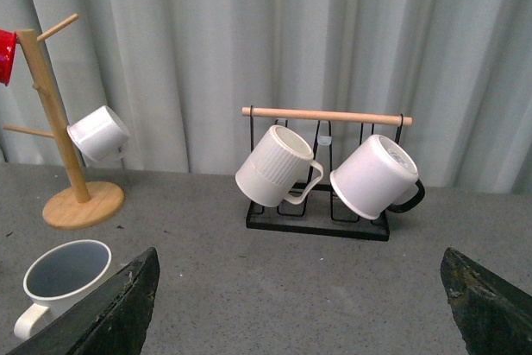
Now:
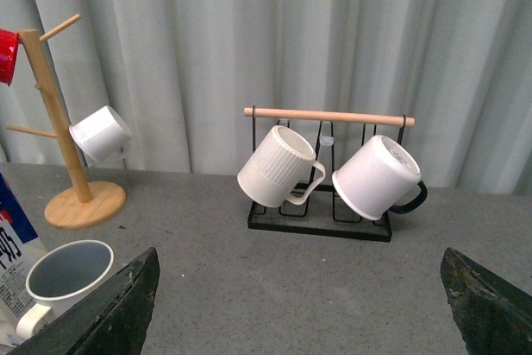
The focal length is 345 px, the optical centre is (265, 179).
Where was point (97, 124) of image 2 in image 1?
[95, 124]
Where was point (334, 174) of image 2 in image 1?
[331, 174]
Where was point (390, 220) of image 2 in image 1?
[387, 219]
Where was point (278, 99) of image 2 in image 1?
[276, 99]
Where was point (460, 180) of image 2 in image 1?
[457, 179]
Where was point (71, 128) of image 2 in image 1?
[68, 128]
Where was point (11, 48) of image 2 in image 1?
[9, 48]
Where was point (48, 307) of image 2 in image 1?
[46, 306]
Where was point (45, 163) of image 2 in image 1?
[43, 163]
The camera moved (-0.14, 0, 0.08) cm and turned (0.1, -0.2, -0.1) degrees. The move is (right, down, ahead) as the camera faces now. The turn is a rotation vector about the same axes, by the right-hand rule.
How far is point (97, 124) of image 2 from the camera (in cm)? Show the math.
Same point in image 1: (95, 124)
Lens distortion: small
Without the rotation = (95, 124) rotated by (-0.1, 0.2, 0.1) degrees = (97, 124)
Parallax in x = 97 - 97 = 0 px, too small to triangulate
Estimated depth: about 52.3 cm
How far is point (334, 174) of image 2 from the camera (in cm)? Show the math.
Same point in image 1: (331, 174)
Lens distortion: small
Without the rotation = (331, 174) rotated by (-0.1, 0.2, 0.1) degrees = (332, 175)
Parallax in x = 332 - 334 = -2 px, too small to triangulate
Estimated depth: about 51.1 cm
